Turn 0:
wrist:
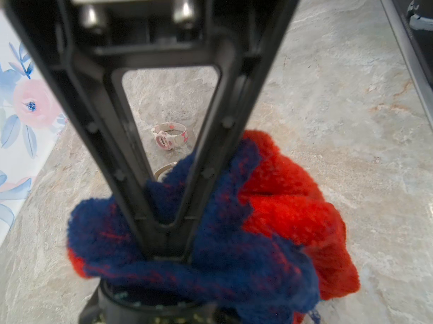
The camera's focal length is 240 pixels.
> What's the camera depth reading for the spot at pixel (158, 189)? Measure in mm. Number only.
72
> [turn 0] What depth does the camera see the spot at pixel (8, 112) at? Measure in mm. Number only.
502
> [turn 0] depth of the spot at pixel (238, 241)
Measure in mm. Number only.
64
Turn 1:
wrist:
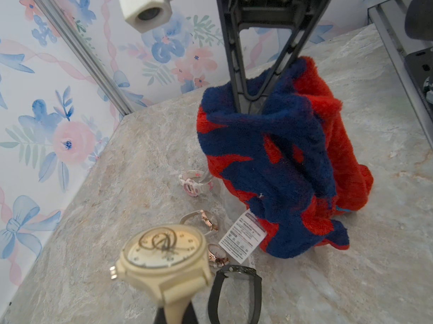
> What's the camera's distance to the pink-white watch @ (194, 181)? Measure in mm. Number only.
432
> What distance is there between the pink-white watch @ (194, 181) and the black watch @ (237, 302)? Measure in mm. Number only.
206
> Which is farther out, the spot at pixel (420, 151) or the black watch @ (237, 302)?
spot at pixel (420, 151)
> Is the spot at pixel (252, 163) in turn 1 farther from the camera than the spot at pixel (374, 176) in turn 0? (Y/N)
N
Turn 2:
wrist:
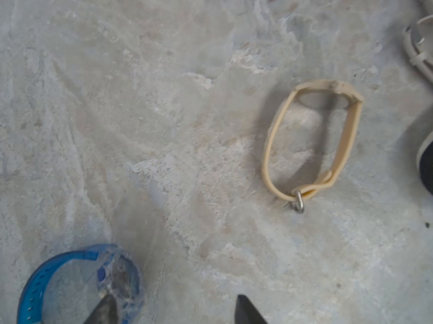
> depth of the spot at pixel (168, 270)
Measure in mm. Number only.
163
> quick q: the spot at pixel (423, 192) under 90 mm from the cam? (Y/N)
N
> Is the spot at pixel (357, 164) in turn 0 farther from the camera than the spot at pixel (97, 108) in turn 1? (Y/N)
N
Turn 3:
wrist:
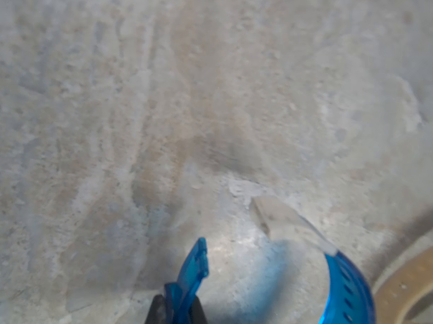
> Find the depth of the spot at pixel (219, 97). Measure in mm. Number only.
92
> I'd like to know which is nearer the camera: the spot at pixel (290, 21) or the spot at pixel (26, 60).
spot at pixel (26, 60)
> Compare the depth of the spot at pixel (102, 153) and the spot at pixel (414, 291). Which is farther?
spot at pixel (414, 291)
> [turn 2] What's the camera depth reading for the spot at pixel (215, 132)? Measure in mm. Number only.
180
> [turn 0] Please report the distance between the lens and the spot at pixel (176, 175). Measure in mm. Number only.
74
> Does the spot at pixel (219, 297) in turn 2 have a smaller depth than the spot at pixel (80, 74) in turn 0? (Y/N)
N
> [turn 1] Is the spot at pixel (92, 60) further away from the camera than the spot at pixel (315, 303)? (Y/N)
Y
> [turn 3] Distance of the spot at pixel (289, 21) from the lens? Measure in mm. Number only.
94
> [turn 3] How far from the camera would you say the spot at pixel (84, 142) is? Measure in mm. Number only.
80
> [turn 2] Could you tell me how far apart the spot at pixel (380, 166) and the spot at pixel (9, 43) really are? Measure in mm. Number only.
307
